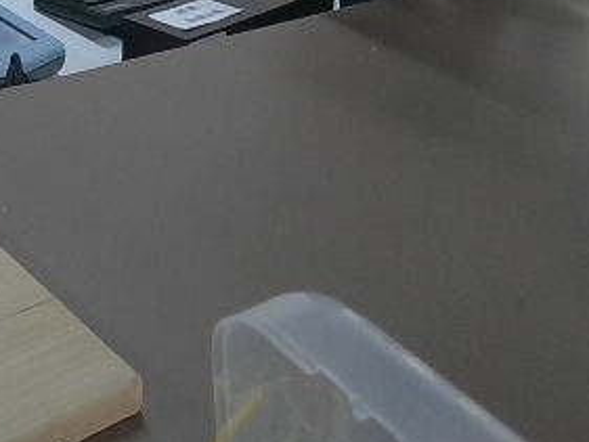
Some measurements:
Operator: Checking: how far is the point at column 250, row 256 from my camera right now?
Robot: 54 cm
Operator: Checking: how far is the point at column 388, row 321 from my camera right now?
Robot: 52 cm
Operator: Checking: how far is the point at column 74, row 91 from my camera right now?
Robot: 67 cm
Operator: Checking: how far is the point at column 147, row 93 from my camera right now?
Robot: 70 cm
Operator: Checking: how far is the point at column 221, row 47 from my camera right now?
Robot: 81 cm
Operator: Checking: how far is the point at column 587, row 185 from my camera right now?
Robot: 72 cm
